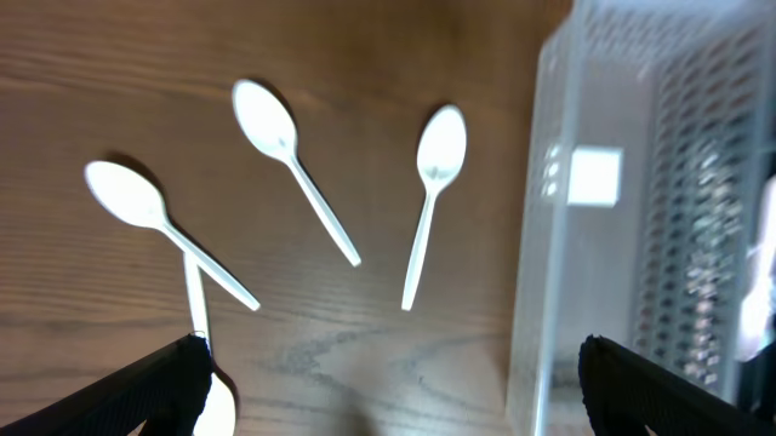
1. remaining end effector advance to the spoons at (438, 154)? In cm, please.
24.0cm
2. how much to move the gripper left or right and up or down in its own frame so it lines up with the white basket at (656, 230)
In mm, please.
219mm right, 79mm down
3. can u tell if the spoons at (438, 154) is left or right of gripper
Right
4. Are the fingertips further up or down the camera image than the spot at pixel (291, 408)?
Up
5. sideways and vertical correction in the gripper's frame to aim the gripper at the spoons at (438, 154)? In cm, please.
3.8cm right, 2.2cm down
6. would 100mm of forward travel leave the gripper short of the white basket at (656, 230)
Yes
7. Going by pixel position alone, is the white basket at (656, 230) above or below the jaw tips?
Above
